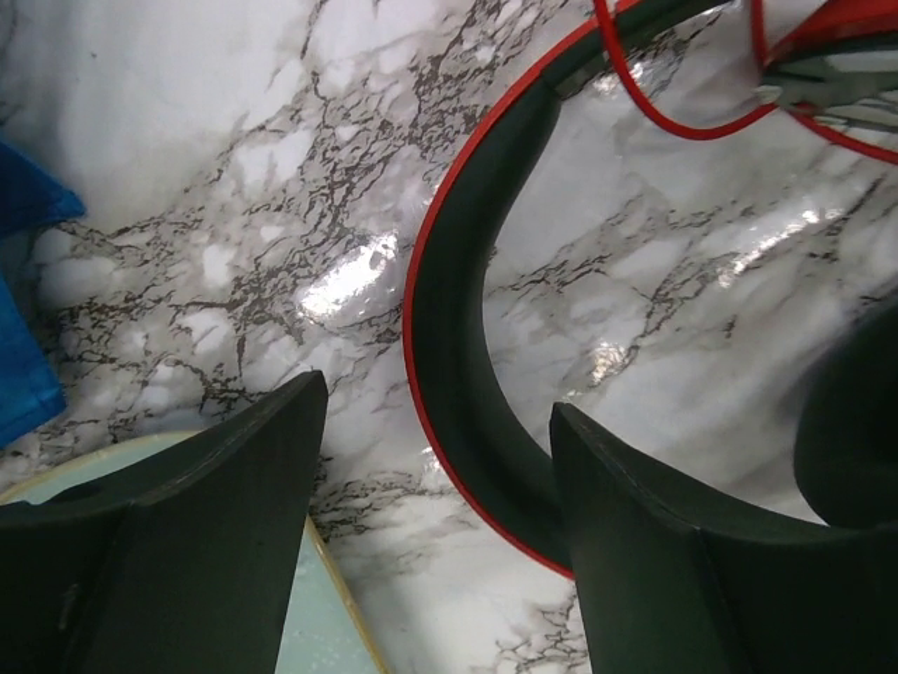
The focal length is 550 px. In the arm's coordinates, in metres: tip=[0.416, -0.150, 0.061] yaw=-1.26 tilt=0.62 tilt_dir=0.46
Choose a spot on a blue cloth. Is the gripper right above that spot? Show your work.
Blue cloth: pixel (35, 200)
Where the gripper would land: (437, 391)
Gap right in the picture ≈ -0.135 m
Gap up in the picture ≈ 0.057 m
Picture right, in the arm's axes = (cos(yaw), sin(yaw)) = (cos(-1.26), sin(-1.26)) = (0.306, -0.952)
Picture up, in the arm's axes = (-sin(yaw), cos(yaw)) = (0.952, 0.306)
Move = gap right × picture right + gap up × picture up = -0.135 × (0.306, -0.952) + 0.057 × (0.952, 0.306) = (0.013, 0.146) m
Target = tip + move = (0.416, -0.150) + (0.013, 0.146) = (0.429, -0.004) m
Length of the move = √(0.013² + 0.146²) = 0.147 m
Lined up (within 0.02 m)? 0.147 ≥ 0.02, so no
